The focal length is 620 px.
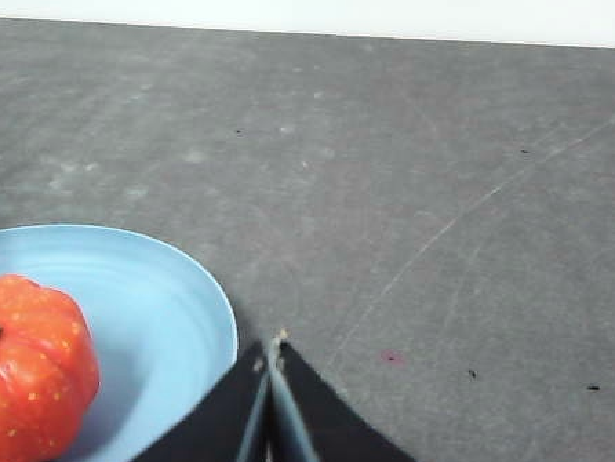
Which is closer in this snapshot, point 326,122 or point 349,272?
point 349,272

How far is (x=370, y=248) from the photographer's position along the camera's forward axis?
1.222 feet

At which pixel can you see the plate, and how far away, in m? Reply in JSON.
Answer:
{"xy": [164, 308], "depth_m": 0.313}

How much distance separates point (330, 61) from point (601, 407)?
470 mm

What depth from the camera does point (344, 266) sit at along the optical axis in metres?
0.357

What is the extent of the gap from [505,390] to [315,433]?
8.58 inches

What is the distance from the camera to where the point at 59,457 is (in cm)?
24.3

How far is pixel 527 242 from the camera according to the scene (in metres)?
0.382

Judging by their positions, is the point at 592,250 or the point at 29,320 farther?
the point at 592,250

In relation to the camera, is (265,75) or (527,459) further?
(265,75)

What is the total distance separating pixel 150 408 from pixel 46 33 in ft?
1.956

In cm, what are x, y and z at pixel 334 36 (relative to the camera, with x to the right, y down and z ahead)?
(3.1, -22.8, 73.4)

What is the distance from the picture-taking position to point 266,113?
21.16 inches

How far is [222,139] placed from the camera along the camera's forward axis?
19.39 inches

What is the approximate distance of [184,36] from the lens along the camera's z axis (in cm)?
72.2

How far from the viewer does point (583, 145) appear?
49.7cm

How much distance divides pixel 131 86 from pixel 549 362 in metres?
0.446

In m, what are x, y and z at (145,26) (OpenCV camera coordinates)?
(-0.198, -0.249, 0.753)
